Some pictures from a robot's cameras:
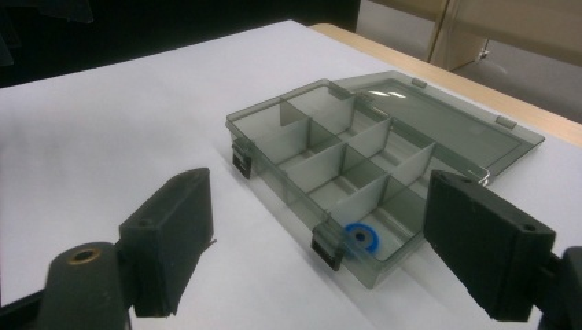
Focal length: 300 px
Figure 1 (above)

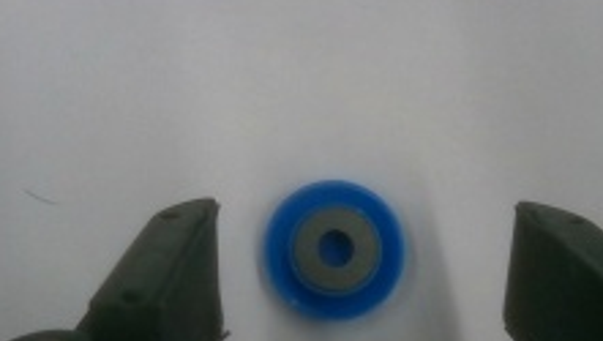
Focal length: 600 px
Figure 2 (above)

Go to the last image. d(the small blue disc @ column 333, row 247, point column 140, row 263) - 2 inches.
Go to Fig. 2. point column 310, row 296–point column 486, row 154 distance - 2 inches.
